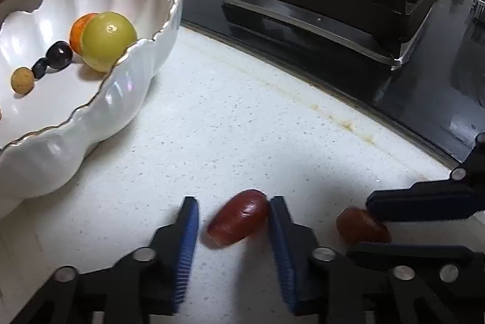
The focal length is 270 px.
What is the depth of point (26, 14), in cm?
22.7
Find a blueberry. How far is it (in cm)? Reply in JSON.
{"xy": [59, 55], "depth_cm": 21.0}
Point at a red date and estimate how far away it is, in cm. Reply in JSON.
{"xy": [247, 210], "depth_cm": 11.5}
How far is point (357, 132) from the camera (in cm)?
15.5
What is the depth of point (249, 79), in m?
0.195
